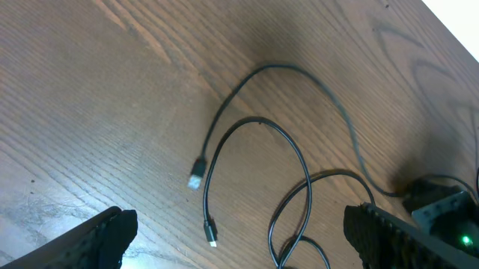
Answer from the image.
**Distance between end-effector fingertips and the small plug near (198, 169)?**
20.4 centimeters

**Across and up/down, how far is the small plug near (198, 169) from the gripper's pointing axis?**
left by 5.1 centimeters, then down by 9.4 centimeters

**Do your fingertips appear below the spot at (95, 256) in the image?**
no

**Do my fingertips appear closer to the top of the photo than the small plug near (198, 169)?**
no

